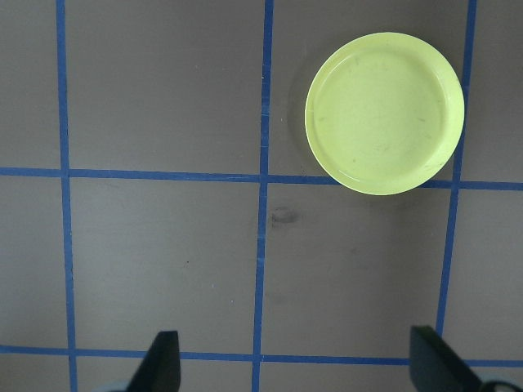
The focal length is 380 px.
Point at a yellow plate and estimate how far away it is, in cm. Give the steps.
Position in the image: (384, 106)
Endpoints: (384, 33), (384, 193)
Size in pixels = 193 - 33 = 160 px
Real size ~ 18.5 cm
Distance = focal length * real size / size in pixels = 380 * 18.5 / 160 = 43.9 cm
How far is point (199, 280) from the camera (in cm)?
48.7
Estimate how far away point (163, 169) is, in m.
0.47
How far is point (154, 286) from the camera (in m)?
0.49
